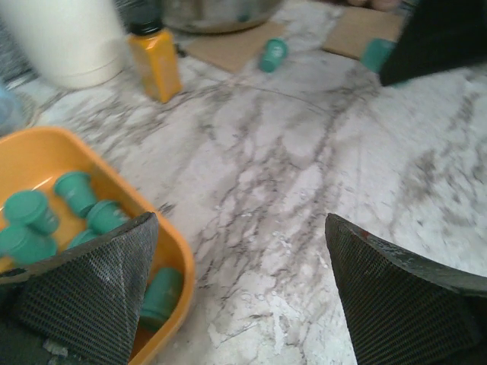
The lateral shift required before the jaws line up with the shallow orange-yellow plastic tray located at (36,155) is 202 mm left.
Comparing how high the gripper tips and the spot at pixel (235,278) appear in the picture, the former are higher.
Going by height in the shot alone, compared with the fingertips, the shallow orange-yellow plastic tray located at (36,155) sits higher.
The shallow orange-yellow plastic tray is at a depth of 296 mm.
